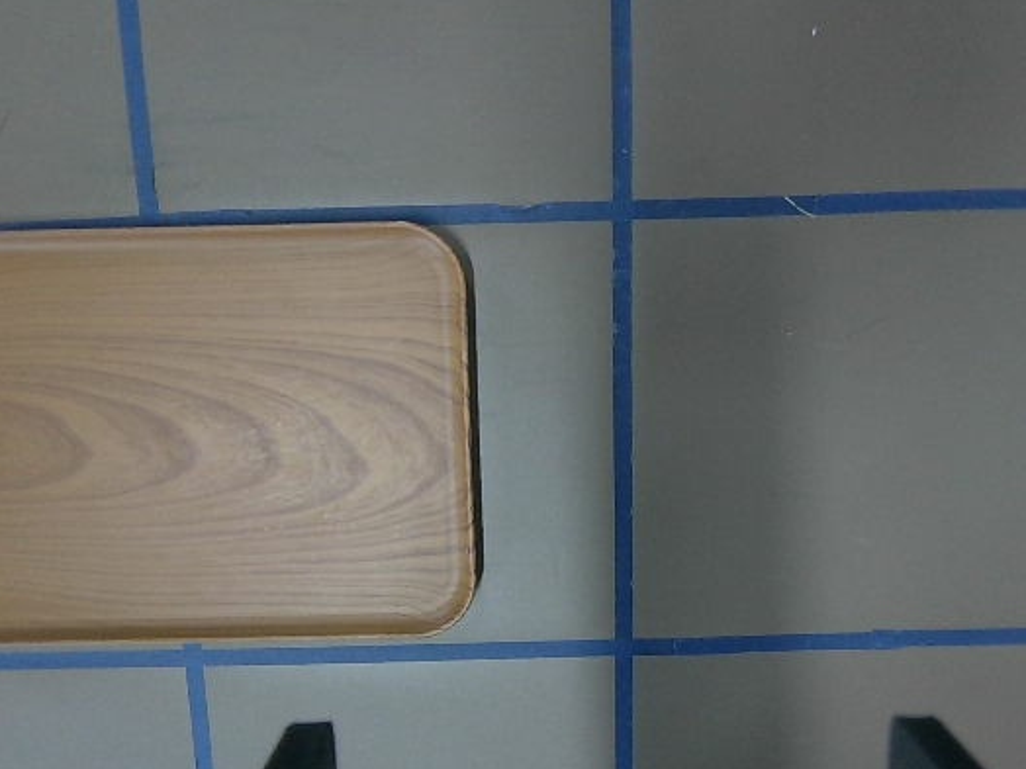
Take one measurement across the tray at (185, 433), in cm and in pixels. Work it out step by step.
True size ≈ 22.4 cm
Opposite edges: (183, 230), (192, 637)
Size in the image = √((192 − 183)² + (637 − 230)²) = 407 px
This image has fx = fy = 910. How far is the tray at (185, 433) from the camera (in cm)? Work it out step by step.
Distance = focal length × true size / size in the image = 910 × 22.4 / 407 = 50.1 cm
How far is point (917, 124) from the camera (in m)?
0.459
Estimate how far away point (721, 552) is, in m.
0.501
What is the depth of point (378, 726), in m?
0.520
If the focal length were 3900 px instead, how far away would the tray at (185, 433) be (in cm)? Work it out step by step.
Distance = focal length × true size / size in the image = 3900 × 22.4 / 407 = 214.6 cm
